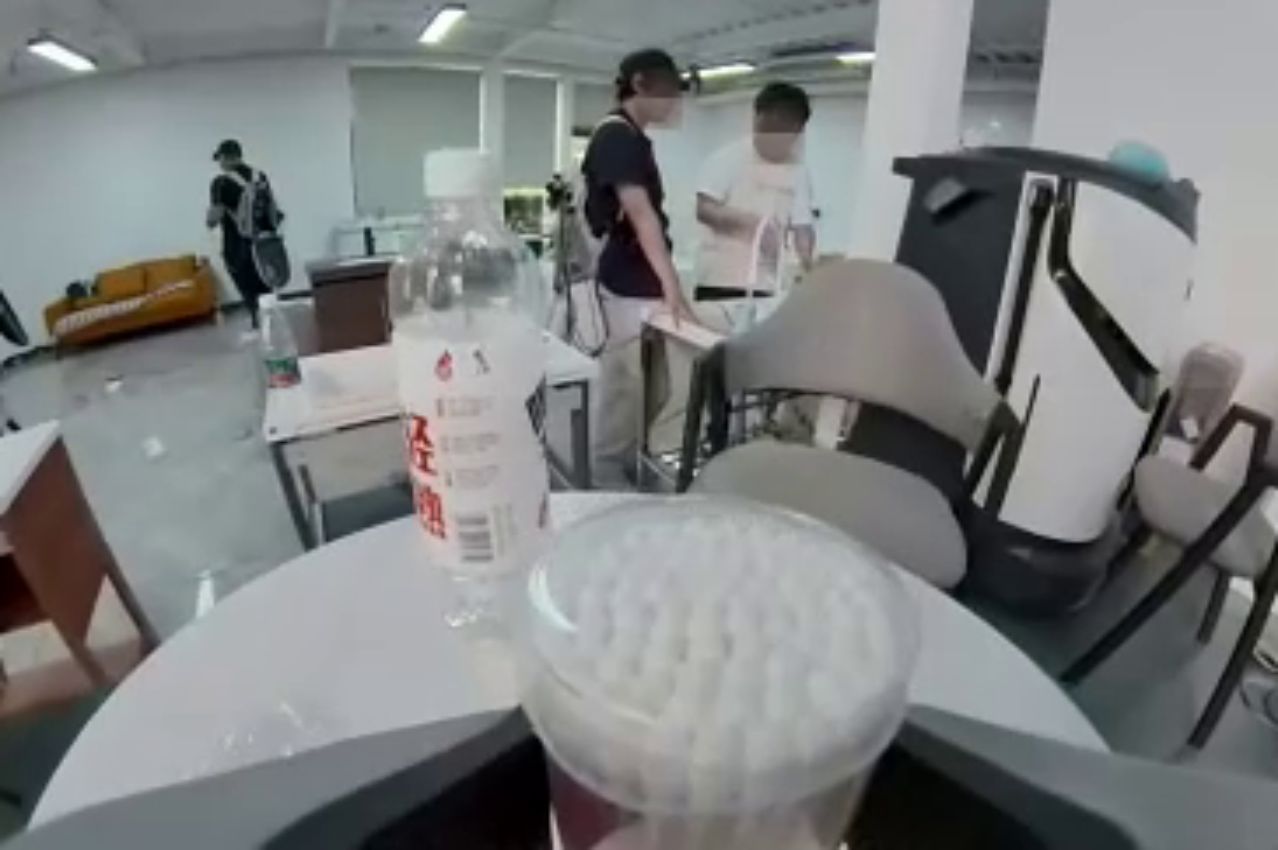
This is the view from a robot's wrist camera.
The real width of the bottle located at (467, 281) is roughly 0.055 metres.
